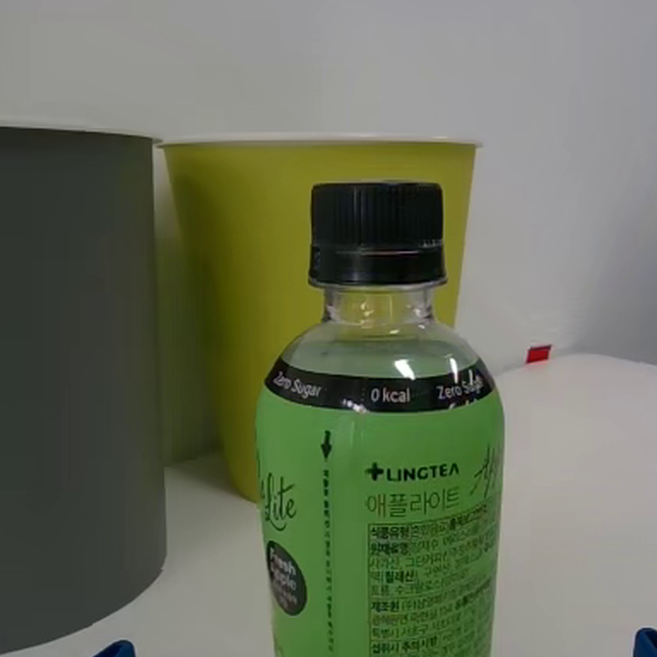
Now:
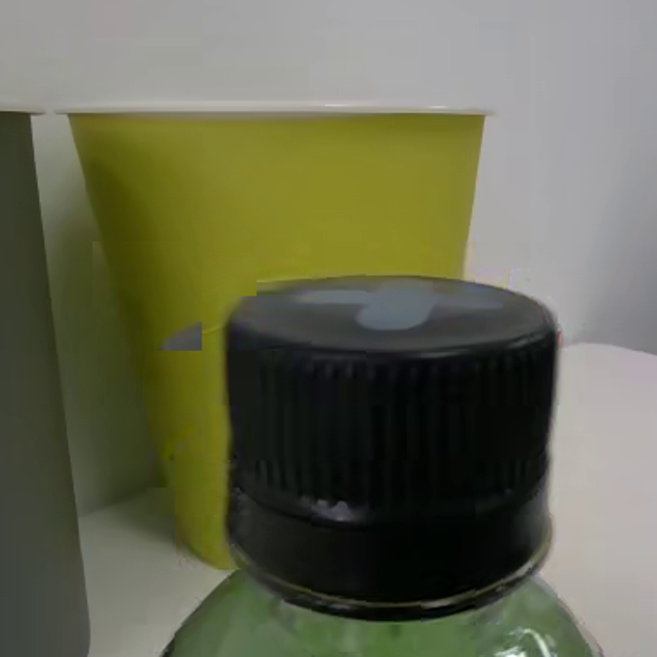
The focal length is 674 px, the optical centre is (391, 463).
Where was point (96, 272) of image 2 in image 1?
[170, 273]
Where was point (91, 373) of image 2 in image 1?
[162, 356]
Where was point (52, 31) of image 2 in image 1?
[146, 89]
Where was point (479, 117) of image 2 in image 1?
[472, 147]
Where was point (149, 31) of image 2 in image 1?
[217, 88]
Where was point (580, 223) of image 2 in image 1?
[571, 246]
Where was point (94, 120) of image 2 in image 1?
[188, 149]
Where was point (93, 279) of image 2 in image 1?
[167, 279]
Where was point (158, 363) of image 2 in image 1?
[224, 334]
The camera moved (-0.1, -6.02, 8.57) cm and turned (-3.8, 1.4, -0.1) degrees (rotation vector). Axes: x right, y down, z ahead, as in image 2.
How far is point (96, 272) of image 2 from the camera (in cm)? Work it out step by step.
Same point in image 1: (170, 273)
Lens distortion: small
Without the rotation = (170, 273) rotated by (3.8, -1.4, 0.1) degrees = (147, 221)
Disparity in x = 147 - 96 = 51 px
Pixels from centre = 147 - 391 = -244 px
Depth = (focal length * move right - pixels from centre * move ahead) / disparity = (674 * (-0.1) - (-244) * 8.57) / 51 = (-67.4 - (-2091.08)) / 51 = 2023.68 / 51 = 39.7 cm
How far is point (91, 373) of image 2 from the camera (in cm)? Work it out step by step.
Same point in image 1: (162, 356)
Lens distortion: small
Without the rotation = (162, 356) rotated by (3.8, -1.4, 0.1) degrees = (141, 308)
Disparity in y = 308 - 373 = -65 px
Pixels from centre = 308 - 463 = -155 px
Depth = (focal length * move down - pixels from centre * move ahead) / disparity = (674 * (-6.02) - (-155) * 8.57) / (-65) = (-4057.48 - (-1328.35)) / (-65) = -2729.13 / (-65) = 42.0 cm
